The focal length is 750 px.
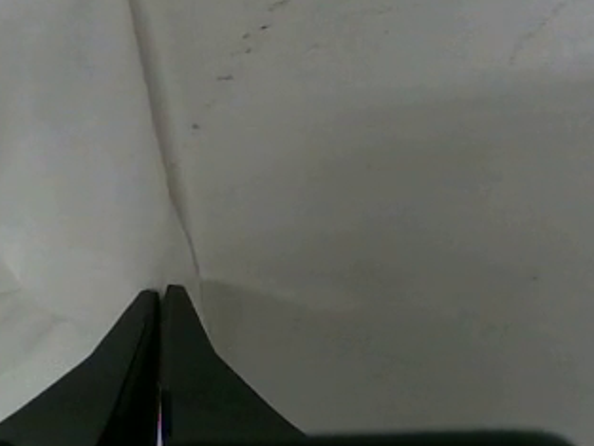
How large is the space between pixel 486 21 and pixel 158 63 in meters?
0.062

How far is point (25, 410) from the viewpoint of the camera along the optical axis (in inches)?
3.32

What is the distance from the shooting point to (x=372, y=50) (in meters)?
0.130

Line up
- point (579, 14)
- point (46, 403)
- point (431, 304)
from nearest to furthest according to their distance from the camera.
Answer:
point (46, 403) < point (579, 14) < point (431, 304)

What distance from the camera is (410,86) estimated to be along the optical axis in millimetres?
130

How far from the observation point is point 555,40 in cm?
12.0

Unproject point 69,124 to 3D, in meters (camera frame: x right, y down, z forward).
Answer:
(-0.050, -0.022, 0.158)

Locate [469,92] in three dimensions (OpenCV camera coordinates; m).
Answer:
(0.028, -0.021, 0.126)

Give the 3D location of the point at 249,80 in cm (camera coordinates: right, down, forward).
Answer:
(-0.9, -2.7, 14.0)

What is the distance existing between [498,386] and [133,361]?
68 mm

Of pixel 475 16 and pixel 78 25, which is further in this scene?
pixel 78 25

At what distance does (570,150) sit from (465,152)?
16 millimetres

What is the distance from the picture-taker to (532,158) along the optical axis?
0.411ft

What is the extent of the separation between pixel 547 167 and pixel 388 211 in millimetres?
27

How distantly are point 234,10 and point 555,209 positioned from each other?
0.065m

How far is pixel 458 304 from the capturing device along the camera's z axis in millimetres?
136

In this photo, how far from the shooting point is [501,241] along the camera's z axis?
13.1 centimetres

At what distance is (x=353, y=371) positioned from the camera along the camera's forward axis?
0.486 ft

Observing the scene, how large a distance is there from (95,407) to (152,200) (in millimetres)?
74

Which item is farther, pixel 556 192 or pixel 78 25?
pixel 78 25

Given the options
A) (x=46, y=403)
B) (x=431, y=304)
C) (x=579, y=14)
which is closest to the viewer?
(x=46, y=403)

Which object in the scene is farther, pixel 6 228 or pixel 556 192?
pixel 6 228

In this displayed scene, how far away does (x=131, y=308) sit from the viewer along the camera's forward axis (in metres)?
0.131
